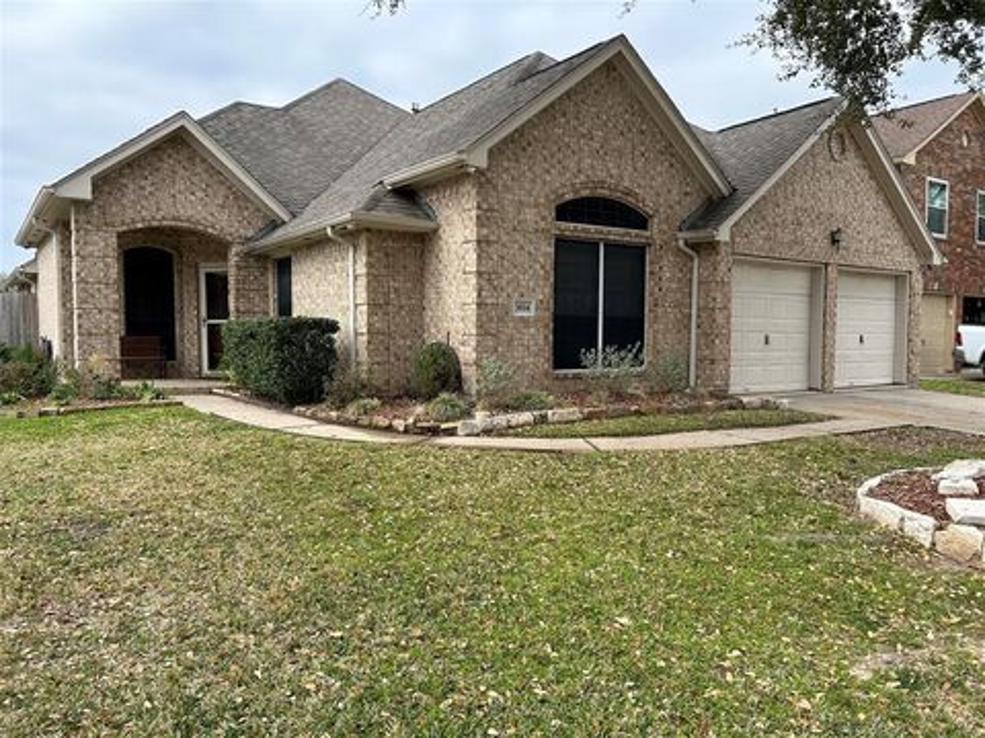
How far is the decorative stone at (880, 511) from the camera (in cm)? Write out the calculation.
Opposite edges: (855, 501), (902, 518)
Physical size ~ 39.3 cm
Apparent size = sqrt((902 - 855)**2 + (518 - 501)**2) = 50 px
Focal length ~ 730 px
Distance from the camera = focal length * physical size / apparent size = 730 * 39.3 / 50 = 573.8 cm
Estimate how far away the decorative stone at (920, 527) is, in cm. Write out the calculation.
Opposite edges: (902, 523), (935, 532)
Physical size ~ 25.2 cm
Apparent size = sqrt((935 - 902)**2 + (532 - 523)**2) = 34 px
Distance from the camera = focal length * physical size / apparent size = 730 * 25.2 / 34 = 541.1 cm
